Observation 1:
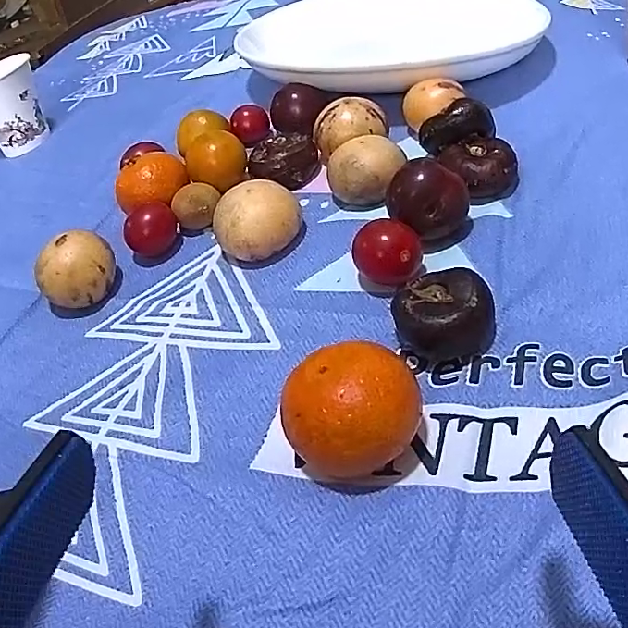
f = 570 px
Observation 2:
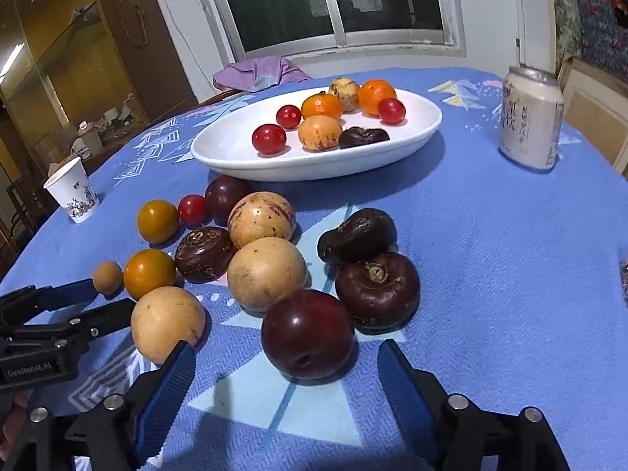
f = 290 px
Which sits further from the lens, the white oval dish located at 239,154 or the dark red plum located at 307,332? The white oval dish is deeper.
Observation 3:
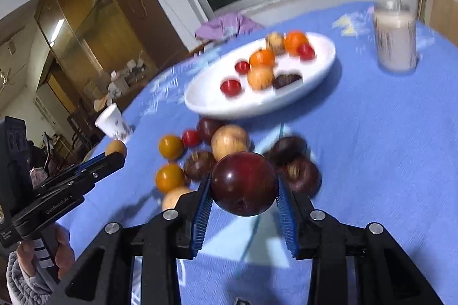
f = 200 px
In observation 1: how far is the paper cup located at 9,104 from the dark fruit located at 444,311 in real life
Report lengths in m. Estimated: 0.444 m.
